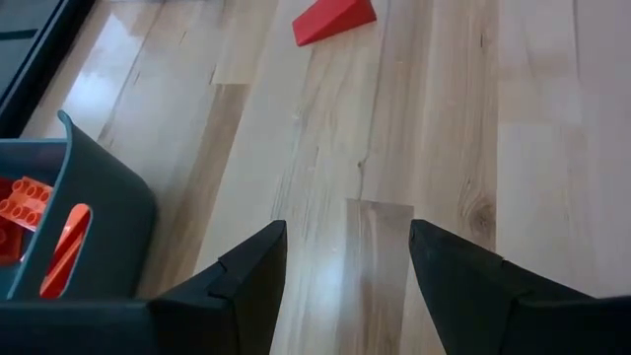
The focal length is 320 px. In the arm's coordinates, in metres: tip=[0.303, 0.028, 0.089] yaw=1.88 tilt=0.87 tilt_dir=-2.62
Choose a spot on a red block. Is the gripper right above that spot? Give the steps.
Red block: pixel (331, 16)
Spot straight below the gripper: (372, 281)
Gap right in the picture ≈ -0.011 m
Gap up in the picture ≈ 0.190 m
Picture right, in the arm's axes = (cos(yaw), sin(yaw)) = (cos(1.88), sin(1.88)) = (-0.304, 0.953)
Picture up, in the arm's axes = (-sin(yaw), cos(yaw)) = (-0.953, -0.304)
Move = gap right · picture right + gap up · picture up = -0.011 · (-0.304, 0.953) + 0.190 · (-0.953, -0.304) = (-0.178, -0.068) m
Goal = tip + move = (0.303, 0.028) + (-0.178, -0.068) = (0.125, -0.040) m
Distance to move = √((-0.178)² + (-0.068)²) = 0.191 m
Lined up (within 0.02 m)? 0.191 ≥ 0.02, so no
